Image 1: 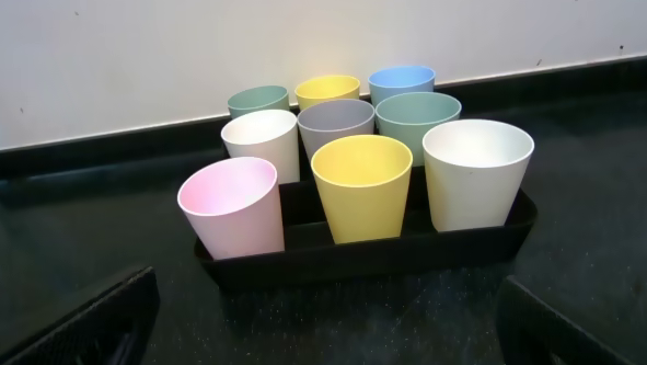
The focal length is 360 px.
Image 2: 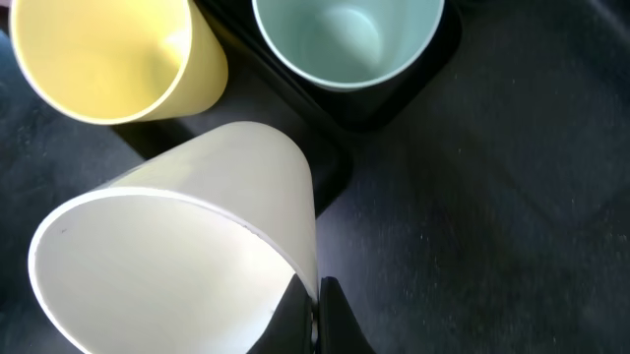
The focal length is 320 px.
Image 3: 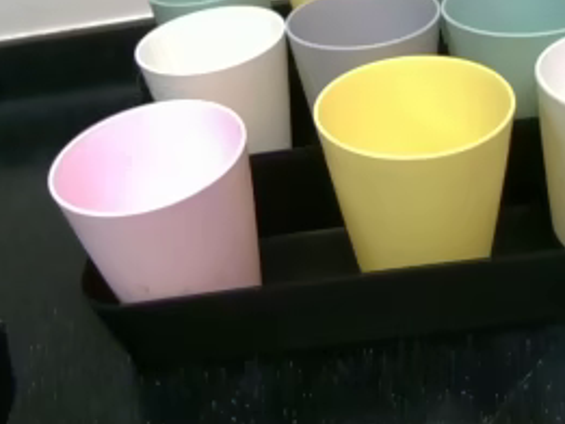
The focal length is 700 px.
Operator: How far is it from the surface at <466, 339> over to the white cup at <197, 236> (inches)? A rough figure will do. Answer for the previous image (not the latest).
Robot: 9 inches
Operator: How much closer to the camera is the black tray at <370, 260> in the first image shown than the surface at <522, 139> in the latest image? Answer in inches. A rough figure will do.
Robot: 2 inches
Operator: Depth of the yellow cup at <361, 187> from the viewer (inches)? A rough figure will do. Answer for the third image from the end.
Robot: 10 inches
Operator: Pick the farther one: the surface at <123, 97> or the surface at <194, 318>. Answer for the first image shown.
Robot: The surface at <123, 97>
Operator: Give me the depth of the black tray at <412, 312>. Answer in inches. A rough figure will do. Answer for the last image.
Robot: 11 inches
